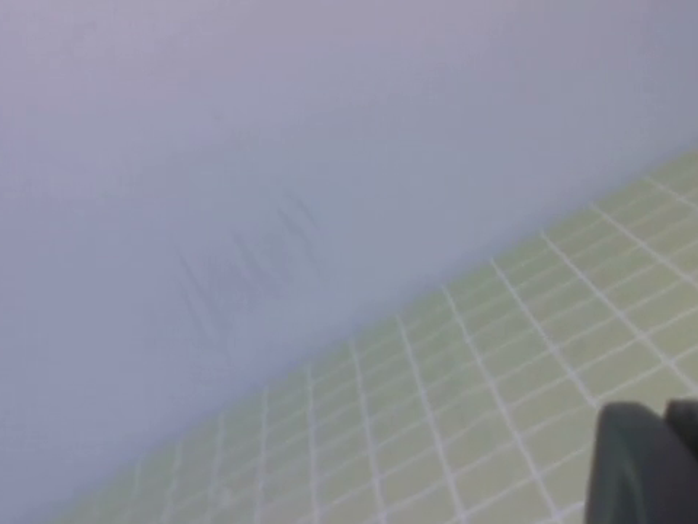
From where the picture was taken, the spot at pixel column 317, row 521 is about 55 cm away.
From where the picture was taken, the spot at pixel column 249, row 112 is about 69 cm away.
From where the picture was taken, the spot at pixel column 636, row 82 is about 70 cm away.
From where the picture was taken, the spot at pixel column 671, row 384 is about 47 cm away.
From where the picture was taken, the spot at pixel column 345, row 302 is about 76 cm away.
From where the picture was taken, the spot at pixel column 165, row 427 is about 80 cm away.
